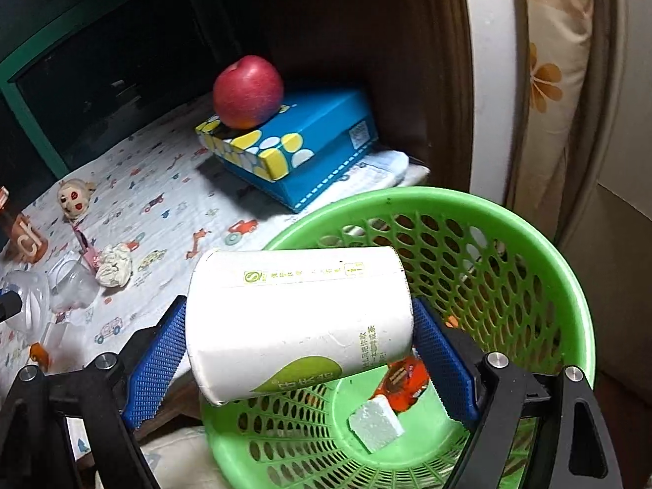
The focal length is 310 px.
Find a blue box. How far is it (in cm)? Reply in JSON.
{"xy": [320, 130], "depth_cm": 31.5}
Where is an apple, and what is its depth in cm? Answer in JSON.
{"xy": [249, 90], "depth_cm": 31.3}
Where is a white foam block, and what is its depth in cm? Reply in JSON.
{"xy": [375, 425], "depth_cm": 28.8}
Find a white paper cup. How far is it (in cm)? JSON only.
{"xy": [281, 319], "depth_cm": 10.0}
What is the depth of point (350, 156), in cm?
36.6
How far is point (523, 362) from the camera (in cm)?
18.0
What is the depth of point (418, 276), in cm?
29.8
